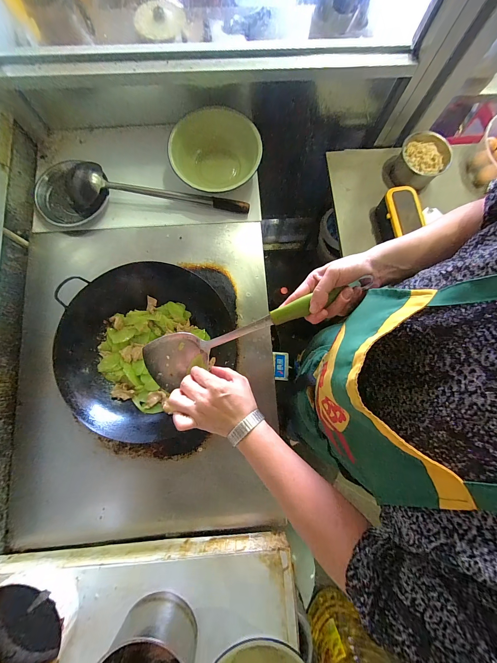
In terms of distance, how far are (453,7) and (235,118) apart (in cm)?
49.7

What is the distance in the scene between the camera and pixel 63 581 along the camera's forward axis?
1.584 feet

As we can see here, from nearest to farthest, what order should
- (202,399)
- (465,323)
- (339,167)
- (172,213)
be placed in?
(465,323) < (202,399) < (172,213) < (339,167)

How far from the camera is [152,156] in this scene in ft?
2.666

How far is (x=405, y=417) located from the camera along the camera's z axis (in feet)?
0.863

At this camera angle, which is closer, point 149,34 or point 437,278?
point 437,278

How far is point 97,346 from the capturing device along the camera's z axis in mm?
613

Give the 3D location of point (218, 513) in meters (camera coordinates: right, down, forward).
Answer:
(-0.073, 0.440, 0.630)

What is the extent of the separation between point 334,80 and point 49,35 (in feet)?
2.702

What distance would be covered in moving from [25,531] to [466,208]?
1044mm

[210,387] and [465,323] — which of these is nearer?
[465,323]

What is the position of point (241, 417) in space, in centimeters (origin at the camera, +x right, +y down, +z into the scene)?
(-1.0, 12.4, 37.3)

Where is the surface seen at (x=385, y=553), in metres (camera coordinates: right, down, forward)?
(0.143, 0.231, 0.272)

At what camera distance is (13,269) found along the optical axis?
0.667 m

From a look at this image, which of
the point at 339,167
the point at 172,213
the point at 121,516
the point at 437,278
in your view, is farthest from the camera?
the point at 339,167

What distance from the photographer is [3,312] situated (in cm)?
63.0

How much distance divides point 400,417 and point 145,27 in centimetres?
153.2

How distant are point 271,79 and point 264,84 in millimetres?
22

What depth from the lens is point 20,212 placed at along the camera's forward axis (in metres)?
0.706

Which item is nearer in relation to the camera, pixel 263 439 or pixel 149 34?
pixel 263 439

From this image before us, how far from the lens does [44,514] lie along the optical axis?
596 mm

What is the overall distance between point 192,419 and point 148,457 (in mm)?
346

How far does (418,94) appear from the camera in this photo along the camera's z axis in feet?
2.317
